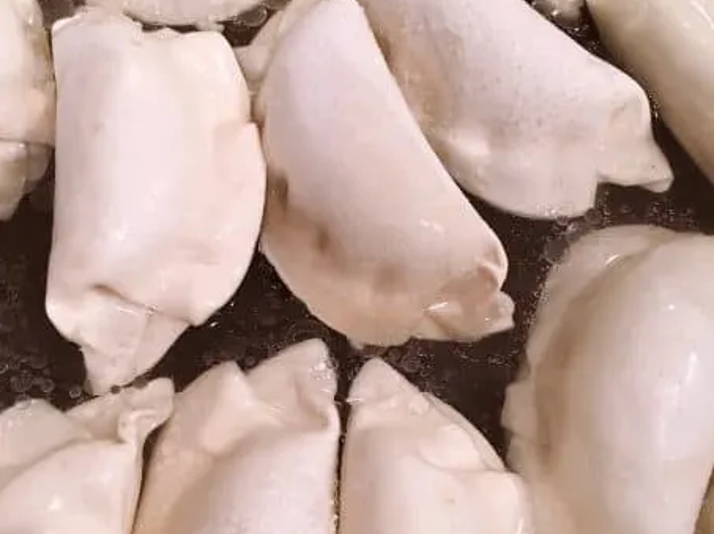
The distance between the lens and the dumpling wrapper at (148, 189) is 39.2 centimeters.
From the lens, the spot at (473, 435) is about 39.4 centimeters away.
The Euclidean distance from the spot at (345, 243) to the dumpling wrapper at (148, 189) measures 4.3 centimeters.
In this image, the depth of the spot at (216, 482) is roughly 37.7 centimeters.
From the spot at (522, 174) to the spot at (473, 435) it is 6.0 centimeters.
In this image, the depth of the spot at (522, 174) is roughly 41.6 centimeters.
